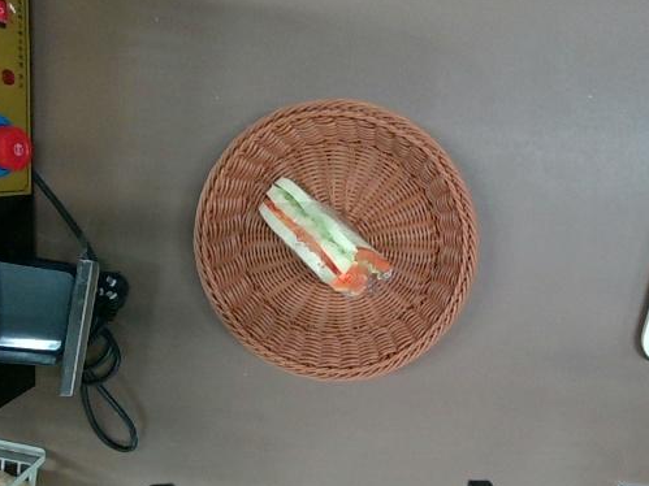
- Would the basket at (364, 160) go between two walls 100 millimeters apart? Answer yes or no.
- no
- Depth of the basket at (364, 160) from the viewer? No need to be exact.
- roughly 543 millimeters
